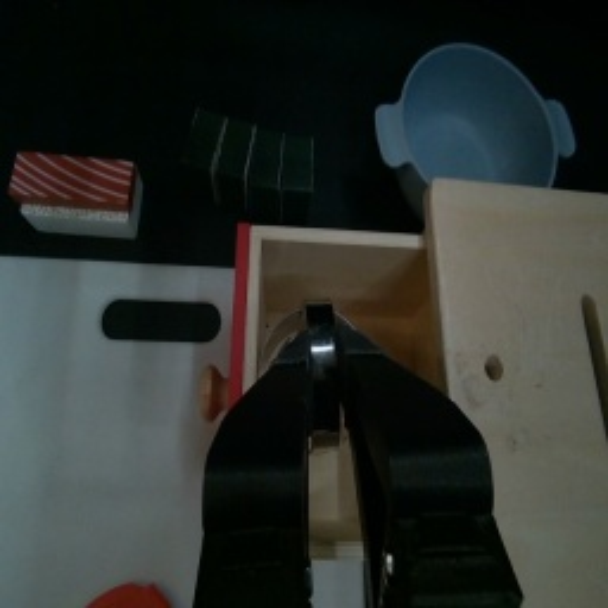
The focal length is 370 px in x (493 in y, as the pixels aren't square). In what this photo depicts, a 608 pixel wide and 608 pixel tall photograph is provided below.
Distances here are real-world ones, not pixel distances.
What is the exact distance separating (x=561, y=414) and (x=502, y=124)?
0.210 meters

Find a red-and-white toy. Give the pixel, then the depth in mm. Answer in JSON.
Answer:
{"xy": [77, 193], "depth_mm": 267}

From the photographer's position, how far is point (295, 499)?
0.230 ft

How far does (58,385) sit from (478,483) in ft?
0.903

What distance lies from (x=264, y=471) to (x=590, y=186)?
419 millimetres

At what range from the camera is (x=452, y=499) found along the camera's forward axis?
7.1cm

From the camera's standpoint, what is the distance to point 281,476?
7.1 centimetres

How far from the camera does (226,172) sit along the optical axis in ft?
0.905

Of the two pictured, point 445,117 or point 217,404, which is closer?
point 217,404

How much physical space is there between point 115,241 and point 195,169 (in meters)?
0.078

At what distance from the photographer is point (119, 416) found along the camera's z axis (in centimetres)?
25.4

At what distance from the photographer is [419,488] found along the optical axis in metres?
0.070

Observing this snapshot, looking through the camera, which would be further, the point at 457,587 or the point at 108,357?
the point at 108,357

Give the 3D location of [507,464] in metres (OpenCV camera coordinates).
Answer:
(0.086, 0.050, 0.154)

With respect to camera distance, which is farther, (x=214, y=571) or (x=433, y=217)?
(x=433, y=217)

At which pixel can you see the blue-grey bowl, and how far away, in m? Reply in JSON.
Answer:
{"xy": [480, 117], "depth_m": 0.311}

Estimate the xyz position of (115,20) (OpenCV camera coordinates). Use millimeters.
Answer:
(-179, -205, 353)

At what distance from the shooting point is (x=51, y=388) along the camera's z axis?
0.835ft

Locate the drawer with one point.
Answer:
(331, 274)

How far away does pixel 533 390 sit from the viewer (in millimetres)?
163
